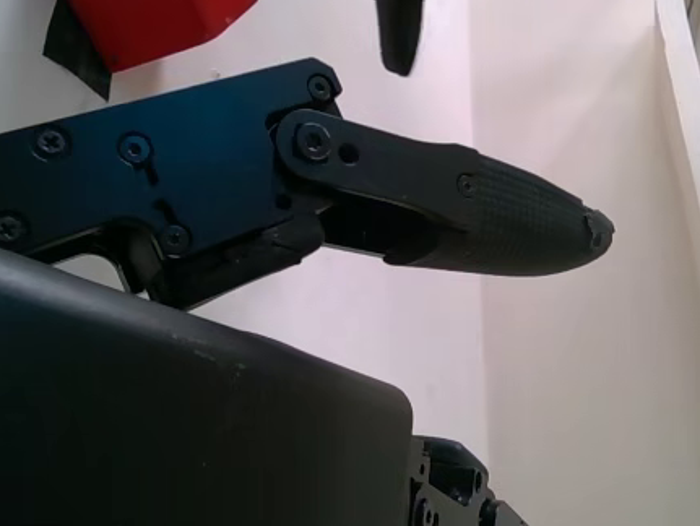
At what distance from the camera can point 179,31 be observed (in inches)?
8.31

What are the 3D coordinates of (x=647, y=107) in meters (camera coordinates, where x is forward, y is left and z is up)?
(0.857, -0.408, 0.213)

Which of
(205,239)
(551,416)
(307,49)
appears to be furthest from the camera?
(551,416)

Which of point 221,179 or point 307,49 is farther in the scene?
point 307,49

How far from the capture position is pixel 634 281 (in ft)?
2.471

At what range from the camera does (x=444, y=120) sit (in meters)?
0.648

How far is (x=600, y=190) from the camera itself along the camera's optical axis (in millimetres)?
832

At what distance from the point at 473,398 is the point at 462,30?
447 mm

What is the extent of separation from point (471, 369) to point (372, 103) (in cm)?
29.1

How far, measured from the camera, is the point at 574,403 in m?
0.725

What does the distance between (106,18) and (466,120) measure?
22.60 inches

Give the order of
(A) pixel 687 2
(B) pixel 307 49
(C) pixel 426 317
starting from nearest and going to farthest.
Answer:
1. (B) pixel 307 49
2. (C) pixel 426 317
3. (A) pixel 687 2

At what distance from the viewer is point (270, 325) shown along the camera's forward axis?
1.031 feet

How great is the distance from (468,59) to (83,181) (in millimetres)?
760

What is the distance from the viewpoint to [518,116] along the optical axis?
3.048ft

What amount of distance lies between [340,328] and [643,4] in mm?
820

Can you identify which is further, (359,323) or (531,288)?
(531,288)

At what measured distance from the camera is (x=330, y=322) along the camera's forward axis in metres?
0.372

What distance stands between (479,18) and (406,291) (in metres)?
0.694

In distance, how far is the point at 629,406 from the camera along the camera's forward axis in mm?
699

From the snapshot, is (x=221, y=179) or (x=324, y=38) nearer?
(x=221, y=179)

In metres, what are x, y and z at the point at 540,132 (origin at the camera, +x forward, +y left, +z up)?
(0.905, -0.273, 0.188)

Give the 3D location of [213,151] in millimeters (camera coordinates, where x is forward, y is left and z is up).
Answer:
(88, 19, 15)
